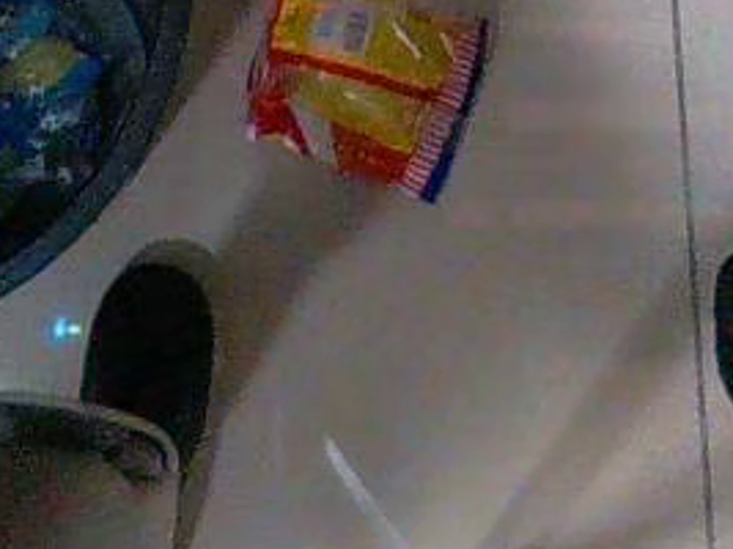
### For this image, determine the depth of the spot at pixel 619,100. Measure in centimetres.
63.5

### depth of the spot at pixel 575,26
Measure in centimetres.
63.1

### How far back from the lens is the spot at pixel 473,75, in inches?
23.5

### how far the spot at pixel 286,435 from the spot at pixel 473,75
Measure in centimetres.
22.2

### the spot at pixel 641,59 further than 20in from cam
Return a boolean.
true

